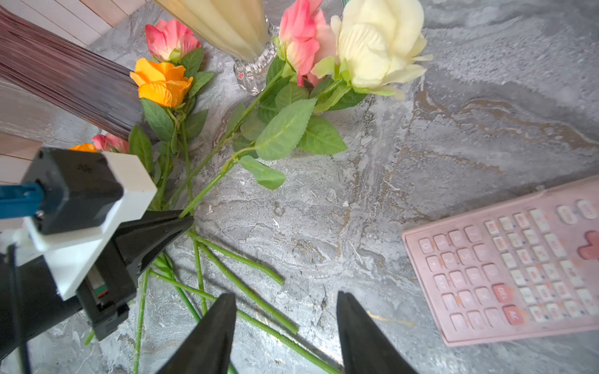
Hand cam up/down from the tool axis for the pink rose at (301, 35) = Up
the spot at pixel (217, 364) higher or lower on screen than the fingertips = Lower
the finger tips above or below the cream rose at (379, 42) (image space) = Below
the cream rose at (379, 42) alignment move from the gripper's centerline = Right by 0.06m, then up by 0.11m
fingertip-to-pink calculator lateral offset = Right by 0.16m
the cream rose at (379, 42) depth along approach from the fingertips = 0.11m
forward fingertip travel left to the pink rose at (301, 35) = 0.18m
